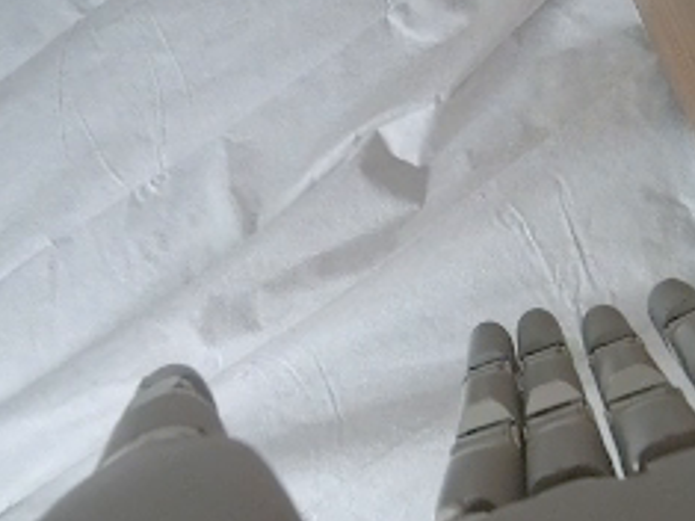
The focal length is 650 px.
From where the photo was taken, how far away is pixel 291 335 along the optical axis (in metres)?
0.634

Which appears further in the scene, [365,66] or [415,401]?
[365,66]

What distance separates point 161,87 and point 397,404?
1.282ft

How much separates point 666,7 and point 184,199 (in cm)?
47.8

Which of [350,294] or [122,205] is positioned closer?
[350,294]

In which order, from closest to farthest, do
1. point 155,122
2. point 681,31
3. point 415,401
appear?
point 681,31, point 415,401, point 155,122

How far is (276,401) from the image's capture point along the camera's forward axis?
0.653 metres

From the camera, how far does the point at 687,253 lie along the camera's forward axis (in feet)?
1.819

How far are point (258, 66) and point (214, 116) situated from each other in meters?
0.066

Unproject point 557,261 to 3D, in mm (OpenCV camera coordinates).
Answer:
(194, 2, 588)

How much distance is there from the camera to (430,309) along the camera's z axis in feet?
2.028

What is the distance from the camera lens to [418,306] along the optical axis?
2.034 feet

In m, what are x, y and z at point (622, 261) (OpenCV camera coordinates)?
(0.247, 0.002, 0.570)

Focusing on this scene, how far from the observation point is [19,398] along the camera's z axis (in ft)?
2.431

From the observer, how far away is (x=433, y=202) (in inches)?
24.25

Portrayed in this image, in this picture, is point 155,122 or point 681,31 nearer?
point 681,31

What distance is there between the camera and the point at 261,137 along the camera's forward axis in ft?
2.262

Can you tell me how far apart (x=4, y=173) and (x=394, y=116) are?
1.490ft

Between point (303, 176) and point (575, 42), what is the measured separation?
275mm

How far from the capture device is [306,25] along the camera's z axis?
2.222 ft

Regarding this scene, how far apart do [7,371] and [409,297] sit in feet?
1.520

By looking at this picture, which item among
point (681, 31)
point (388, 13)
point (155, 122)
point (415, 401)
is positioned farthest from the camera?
point (155, 122)

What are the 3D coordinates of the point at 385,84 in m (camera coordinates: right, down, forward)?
(0.040, -0.152, 0.644)
